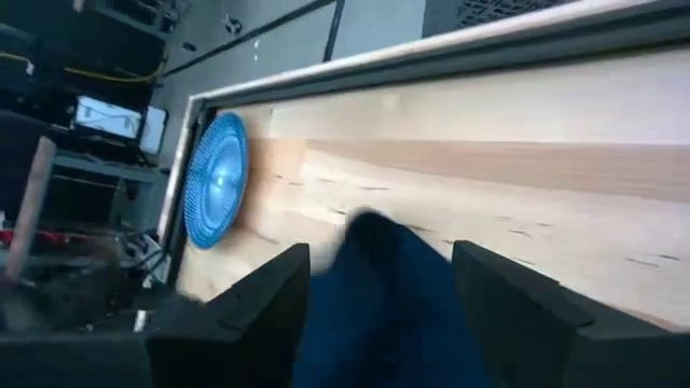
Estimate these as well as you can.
Not the pixel distance, the real one: how far is the surface at (629, 294) from the surface at (509, 149)?
=> 4.3 in
Quick sanity check: the surface at (542, 294) more than 4 in out from the camera? (yes/no)
=> no
How far is the surface at (418, 60) from where the picture was taken?
=> 12.0 in
From the camera's point of view, which is nearer: the surface at (509, 149) or the surface at (629, 294)?
=> the surface at (629, 294)
Between the surface at (451, 205) and the surface at (260, 25), which is further from where the shot was taken?
=> the surface at (260, 25)
Please tell me the depth of the surface at (511, 229) as seen from the camera.
=> 9.0 in
Taking depth into account, what's the distance between the surface at (511, 229) and the surface at (418, 60)?
=> 6.5 in
